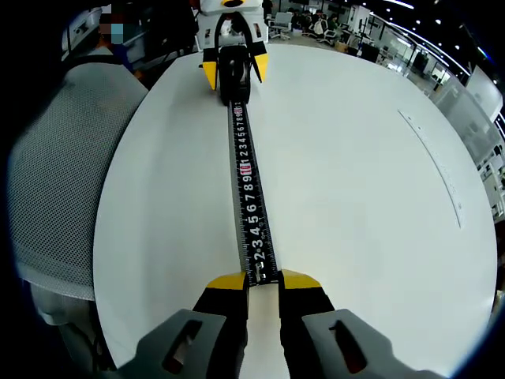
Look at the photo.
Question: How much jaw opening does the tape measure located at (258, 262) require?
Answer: Close to 1.0 inches.

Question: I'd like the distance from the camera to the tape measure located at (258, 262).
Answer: 4.8 inches or so.

